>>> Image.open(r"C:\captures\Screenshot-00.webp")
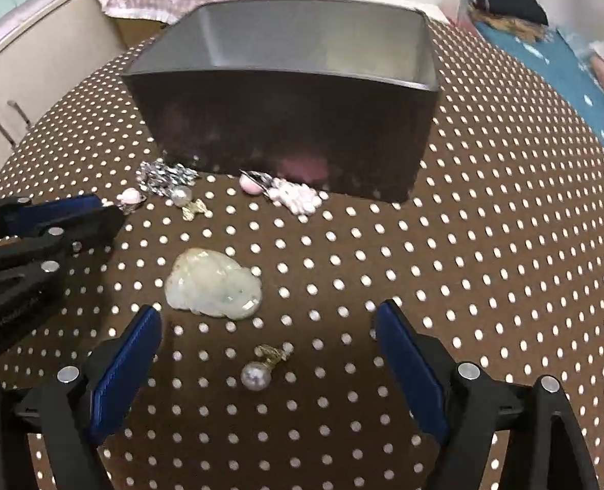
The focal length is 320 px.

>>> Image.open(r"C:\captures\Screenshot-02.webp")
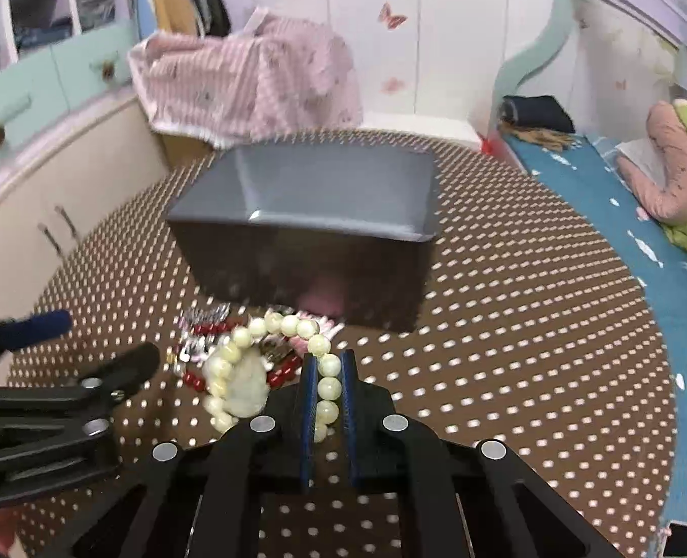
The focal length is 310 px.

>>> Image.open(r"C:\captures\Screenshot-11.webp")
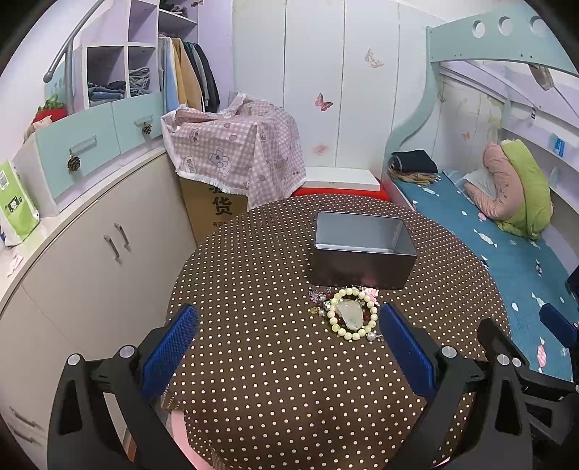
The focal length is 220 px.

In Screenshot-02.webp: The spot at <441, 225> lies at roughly 24 cm from the camera.
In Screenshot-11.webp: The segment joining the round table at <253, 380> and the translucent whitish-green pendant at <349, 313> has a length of 14 cm.
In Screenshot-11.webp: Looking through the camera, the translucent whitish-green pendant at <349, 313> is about 27 cm away.
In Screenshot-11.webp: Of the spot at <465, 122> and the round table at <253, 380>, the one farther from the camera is the spot at <465, 122>.
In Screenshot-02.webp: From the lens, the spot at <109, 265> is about 23 cm away.
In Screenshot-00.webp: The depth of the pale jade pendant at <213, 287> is 13 cm.
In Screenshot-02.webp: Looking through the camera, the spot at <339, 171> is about 22 cm away.
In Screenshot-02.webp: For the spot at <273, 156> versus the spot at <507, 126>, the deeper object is the spot at <507, 126>.
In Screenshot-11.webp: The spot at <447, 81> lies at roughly 106 cm from the camera.
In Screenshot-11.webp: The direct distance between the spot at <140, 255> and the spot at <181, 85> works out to 89 cm.
